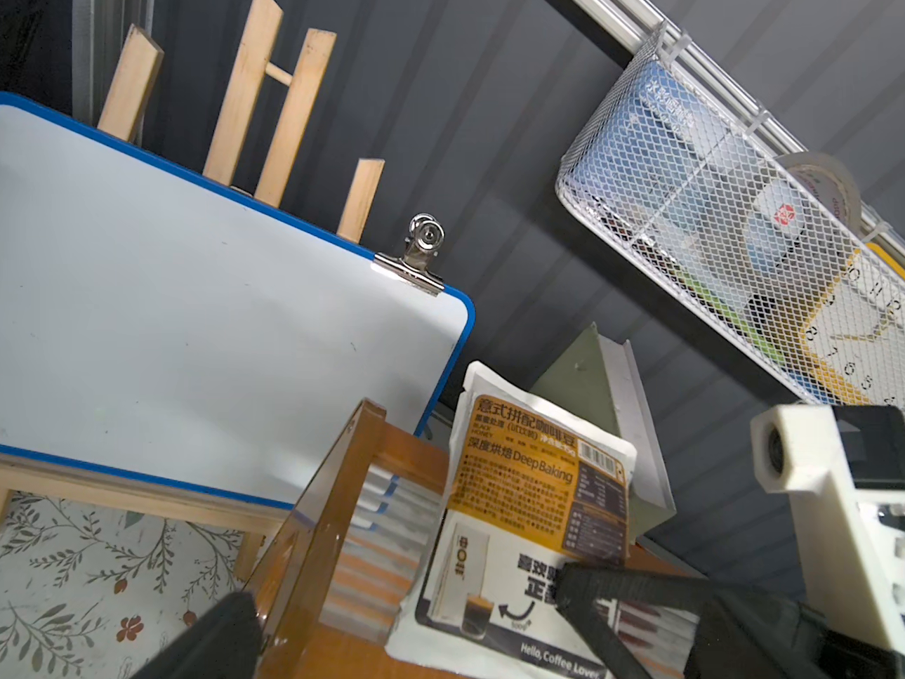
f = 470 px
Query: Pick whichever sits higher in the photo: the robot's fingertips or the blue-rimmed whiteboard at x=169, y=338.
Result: the blue-rimmed whiteboard at x=169, y=338
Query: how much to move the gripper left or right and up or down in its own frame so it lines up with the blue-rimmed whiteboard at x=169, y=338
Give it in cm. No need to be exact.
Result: left by 20 cm and down by 4 cm
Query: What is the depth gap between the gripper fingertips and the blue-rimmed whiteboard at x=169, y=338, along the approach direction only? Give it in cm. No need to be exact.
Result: 21 cm
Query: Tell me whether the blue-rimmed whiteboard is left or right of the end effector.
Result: left
